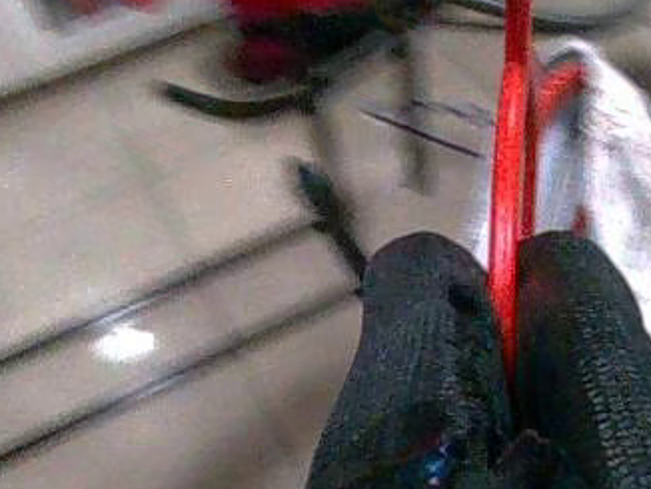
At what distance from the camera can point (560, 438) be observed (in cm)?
6.3

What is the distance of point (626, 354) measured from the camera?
67 mm

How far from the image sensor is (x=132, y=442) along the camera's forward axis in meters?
0.97

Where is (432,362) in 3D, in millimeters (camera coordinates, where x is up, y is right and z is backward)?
(-10, 9, -68)

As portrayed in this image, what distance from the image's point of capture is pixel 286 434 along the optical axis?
0.92 m

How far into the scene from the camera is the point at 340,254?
3.480 feet

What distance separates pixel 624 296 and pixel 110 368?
39.96 inches

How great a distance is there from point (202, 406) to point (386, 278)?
91.9 cm

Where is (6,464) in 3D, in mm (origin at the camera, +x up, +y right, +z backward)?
(-251, -361, -995)

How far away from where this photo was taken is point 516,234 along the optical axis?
92 millimetres

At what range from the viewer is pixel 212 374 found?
3.273 feet

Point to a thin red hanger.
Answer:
(516, 42)

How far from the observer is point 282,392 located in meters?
0.96
